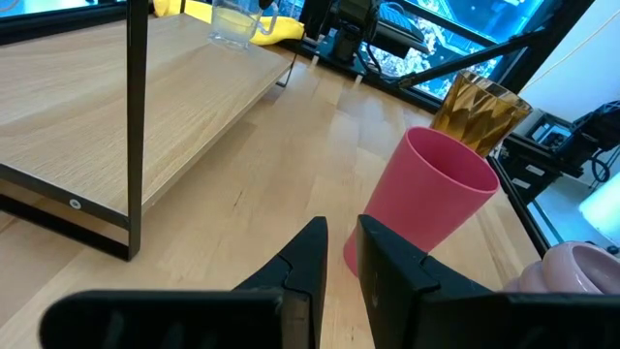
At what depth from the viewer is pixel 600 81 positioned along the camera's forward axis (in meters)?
2.766

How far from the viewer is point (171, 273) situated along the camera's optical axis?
0.229 meters

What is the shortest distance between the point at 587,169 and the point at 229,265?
2.939 feet

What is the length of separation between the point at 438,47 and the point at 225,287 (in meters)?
0.845

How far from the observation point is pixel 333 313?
0.251 m

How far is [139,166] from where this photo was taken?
0.563 feet

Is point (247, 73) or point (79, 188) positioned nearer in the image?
point (79, 188)

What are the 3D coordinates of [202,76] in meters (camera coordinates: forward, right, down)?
(0.373, -0.131, -0.122)

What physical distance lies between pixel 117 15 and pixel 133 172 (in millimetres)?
487

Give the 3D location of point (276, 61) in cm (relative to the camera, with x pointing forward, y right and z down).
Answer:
(49.8, -5.7, -18.5)

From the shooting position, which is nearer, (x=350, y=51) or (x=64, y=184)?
(x=64, y=184)

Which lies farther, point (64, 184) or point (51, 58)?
point (51, 58)

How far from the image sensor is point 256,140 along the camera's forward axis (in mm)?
401

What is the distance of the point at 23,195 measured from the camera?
21.5cm

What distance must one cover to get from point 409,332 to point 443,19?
2.997 feet

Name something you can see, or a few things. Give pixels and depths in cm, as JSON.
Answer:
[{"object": "magenta cup", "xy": [437, 203], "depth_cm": 21.2}]

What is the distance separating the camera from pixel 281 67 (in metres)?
0.489

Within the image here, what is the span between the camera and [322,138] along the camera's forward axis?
0.466 meters
